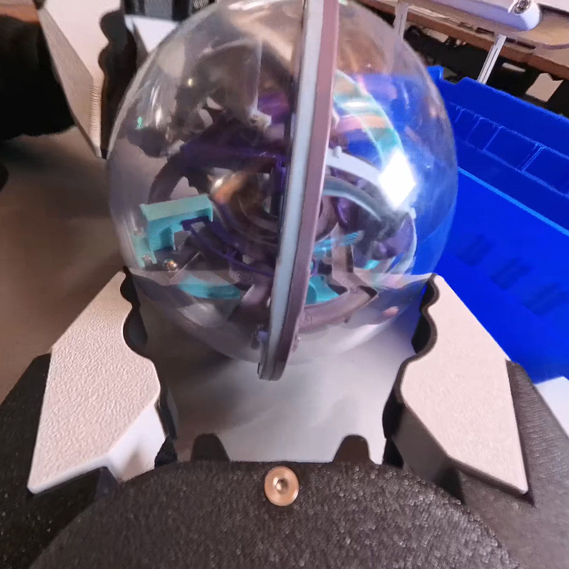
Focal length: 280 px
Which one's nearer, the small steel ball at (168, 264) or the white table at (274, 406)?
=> The closer one is the small steel ball.
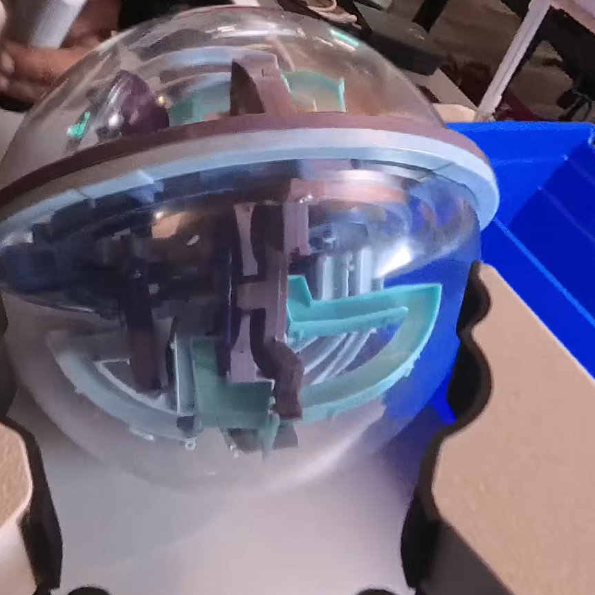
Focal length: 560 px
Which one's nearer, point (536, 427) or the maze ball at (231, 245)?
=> The closer one is point (536, 427).
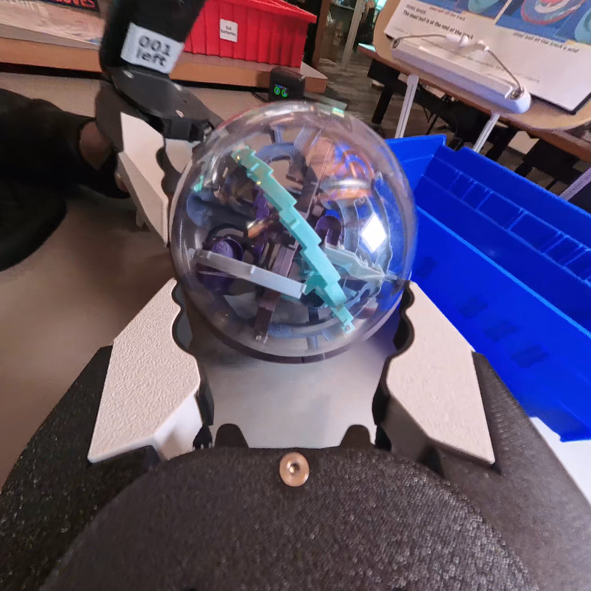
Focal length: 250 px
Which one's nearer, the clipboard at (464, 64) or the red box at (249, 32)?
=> The closer one is the clipboard.
